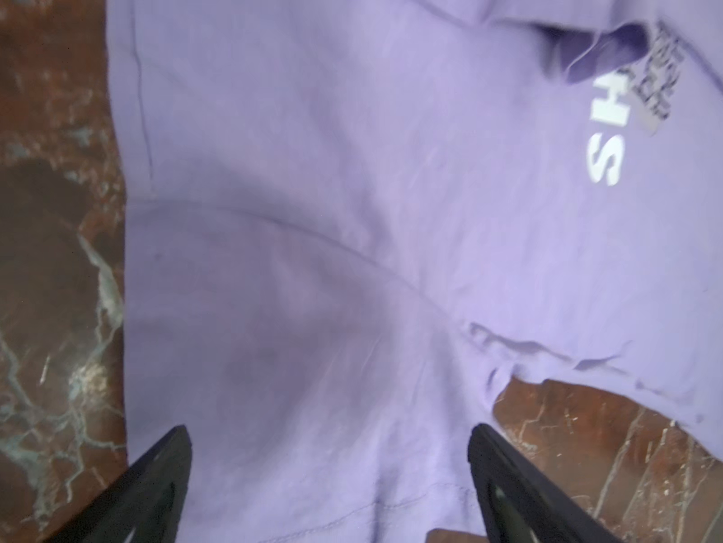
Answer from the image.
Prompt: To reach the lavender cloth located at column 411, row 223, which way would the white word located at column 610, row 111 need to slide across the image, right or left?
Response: left

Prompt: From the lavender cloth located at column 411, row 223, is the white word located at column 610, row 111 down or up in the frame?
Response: up

